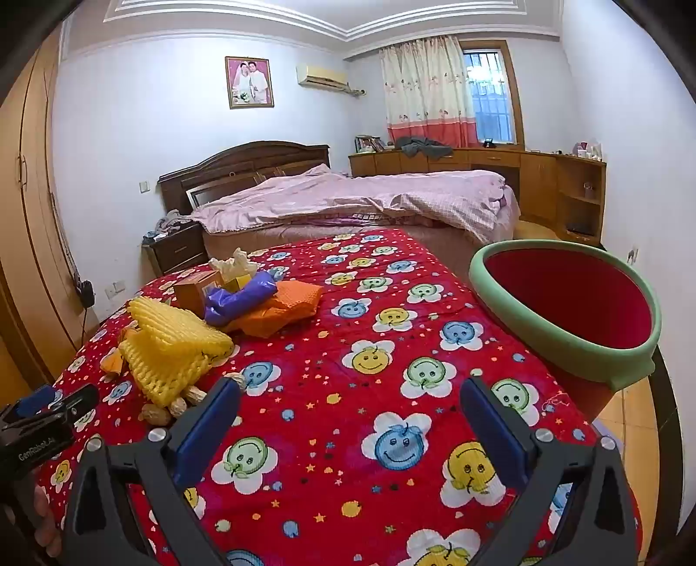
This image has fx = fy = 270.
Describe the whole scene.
A bedroom with white walls is seen over a surface covered in red fabric with smiling flower faces. A pile of yellow netting, purple and orange items and a tissue box sits on the fabric, with a large green-rimmed bin to the right. Behind are a bed with pink bedding, a framed photo, an air conditioner and a curtained window.
Judging by depth only, is the spot at pixel x=449, y=277 nearer to the viewer than the spot at pixel x=318, y=129? Yes or no?
yes
Find the depth of the spot at pixel x=393, y=89. (in millimetres) A rough figure will do.
2777
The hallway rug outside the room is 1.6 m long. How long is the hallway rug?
The hallway rug is 1.6 m long.
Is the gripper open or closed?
It is open.
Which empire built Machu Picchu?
Machu Picchu was built by the Inca Empire.
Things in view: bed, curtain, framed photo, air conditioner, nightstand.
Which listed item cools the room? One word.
Conditioner
Is the spot at pixel x=127, y=335 nearer the camera than the spot at pixel x=326, y=498 is? Yes or no?
no
Of the spot at pixel x=541, y=184 and the purple wrapper at x=242, y=298, which has the smaller depth?
purple wrapper at x=242, y=298
